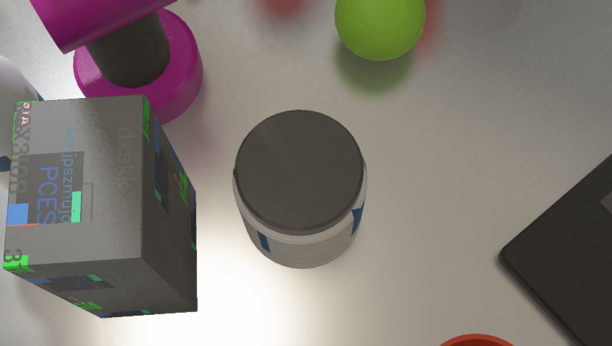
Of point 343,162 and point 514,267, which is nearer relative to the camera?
point 343,162

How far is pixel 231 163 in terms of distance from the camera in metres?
0.551

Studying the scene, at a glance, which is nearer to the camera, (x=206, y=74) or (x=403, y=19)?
(x=403, y=19)

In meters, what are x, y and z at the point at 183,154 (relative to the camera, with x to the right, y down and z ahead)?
(-0.093, -0.014, 0.554)

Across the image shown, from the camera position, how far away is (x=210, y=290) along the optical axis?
0.519m

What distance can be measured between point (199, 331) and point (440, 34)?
298 millimetres

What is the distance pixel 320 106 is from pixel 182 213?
15.0 cm

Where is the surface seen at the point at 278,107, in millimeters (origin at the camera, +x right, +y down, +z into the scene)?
(-22, -51, 566)

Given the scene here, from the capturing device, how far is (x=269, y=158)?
1.461 feet

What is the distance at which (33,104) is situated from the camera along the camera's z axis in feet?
1.255

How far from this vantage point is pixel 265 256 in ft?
1.704

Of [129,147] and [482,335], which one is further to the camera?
[482,335]

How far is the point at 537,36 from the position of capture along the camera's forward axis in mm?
582

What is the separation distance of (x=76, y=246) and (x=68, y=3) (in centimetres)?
14.7

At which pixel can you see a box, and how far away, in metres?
(101, 207), 0.363 metres

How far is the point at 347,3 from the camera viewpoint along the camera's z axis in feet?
1.747

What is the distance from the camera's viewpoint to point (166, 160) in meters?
0.433

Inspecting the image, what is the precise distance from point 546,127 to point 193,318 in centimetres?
30.0
